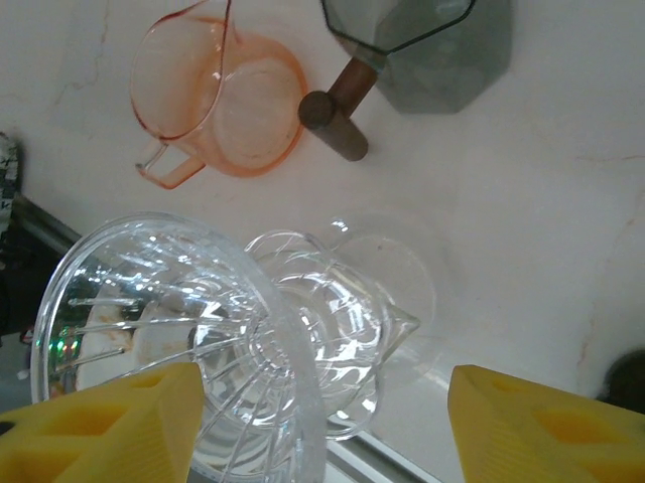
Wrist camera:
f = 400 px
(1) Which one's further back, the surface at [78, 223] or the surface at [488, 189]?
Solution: The surface at [78, 223] is the farther one.
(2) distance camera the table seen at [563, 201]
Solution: Around 22.4 cm.
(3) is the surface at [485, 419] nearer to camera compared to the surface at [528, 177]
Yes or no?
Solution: yes
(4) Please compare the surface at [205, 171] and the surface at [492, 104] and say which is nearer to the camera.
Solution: The surface at [492, 104] is closer to the camera.
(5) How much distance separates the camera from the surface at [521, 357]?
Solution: About 23.5 cm.
